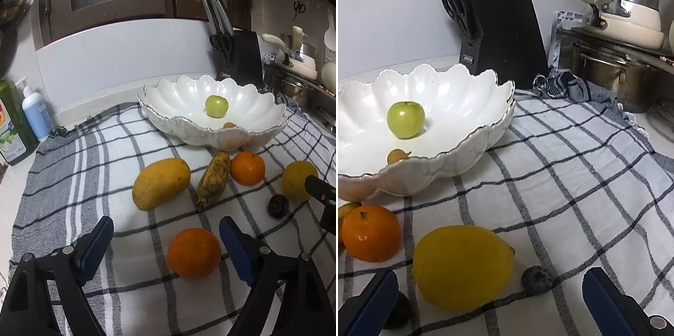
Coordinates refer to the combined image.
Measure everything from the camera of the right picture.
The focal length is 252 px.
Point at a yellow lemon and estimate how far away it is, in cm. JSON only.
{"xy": [462, 266], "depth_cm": 13.5}
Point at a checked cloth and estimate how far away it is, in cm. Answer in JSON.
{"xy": [568, 184], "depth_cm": 25.5}
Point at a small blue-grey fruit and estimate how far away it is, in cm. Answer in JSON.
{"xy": [538, 280], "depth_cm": 16.5}
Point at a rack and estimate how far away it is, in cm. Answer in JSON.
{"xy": [654, 60], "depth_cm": 29.0}
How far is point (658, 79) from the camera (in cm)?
37.6
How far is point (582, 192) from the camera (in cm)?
24.6
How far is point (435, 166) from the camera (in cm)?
18.6
